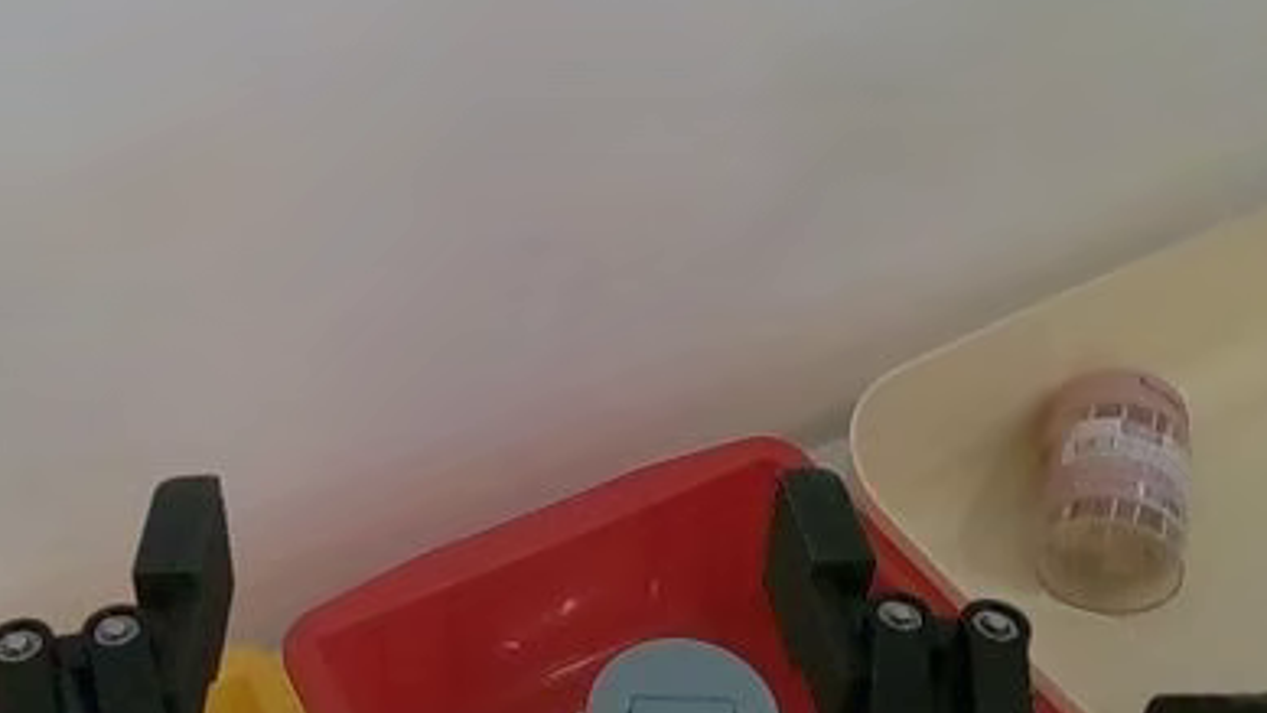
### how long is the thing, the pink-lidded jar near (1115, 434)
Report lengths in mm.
96 millimeters

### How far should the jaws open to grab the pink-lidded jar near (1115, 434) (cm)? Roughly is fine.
5 centimeters

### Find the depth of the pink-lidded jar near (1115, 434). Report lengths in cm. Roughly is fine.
48 centimeters

